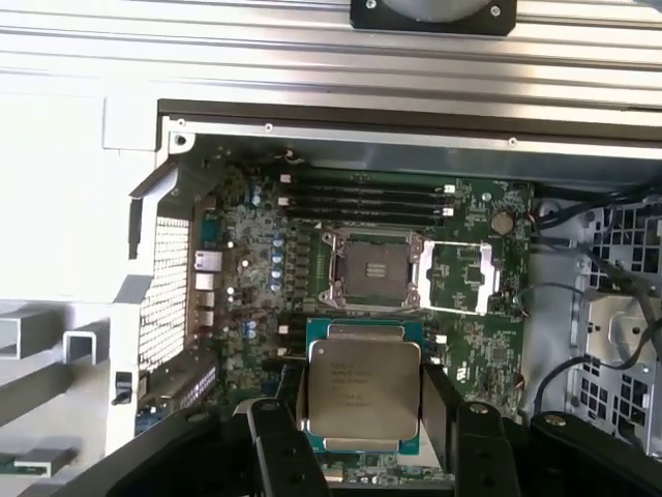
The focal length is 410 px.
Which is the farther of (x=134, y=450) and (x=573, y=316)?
(x=573, y=316)

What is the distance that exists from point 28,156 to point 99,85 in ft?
0.334

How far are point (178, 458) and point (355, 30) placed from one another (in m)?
0.401

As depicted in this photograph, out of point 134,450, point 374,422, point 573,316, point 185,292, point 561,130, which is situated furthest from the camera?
point 573,316

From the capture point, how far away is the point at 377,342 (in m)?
0.158

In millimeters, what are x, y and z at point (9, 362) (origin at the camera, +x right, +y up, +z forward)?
(-323, -110, 406)

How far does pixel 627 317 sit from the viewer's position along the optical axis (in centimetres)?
30.1

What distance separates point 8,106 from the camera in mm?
404

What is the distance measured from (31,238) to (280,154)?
279mm

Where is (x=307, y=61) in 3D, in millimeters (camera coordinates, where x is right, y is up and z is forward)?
(-23, 185, 393)

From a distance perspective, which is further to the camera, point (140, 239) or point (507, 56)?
point (507, 56)

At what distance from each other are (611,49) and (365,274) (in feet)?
1.061

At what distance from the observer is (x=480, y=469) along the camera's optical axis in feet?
0.270

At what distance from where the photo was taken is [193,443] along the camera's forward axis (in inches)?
3.74

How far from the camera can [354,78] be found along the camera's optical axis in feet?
1.287

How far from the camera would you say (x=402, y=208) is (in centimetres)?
37.7

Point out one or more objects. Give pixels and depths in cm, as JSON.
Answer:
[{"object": "cpu", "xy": [365, 387], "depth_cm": 15.8}]

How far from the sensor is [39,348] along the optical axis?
388 millimetres
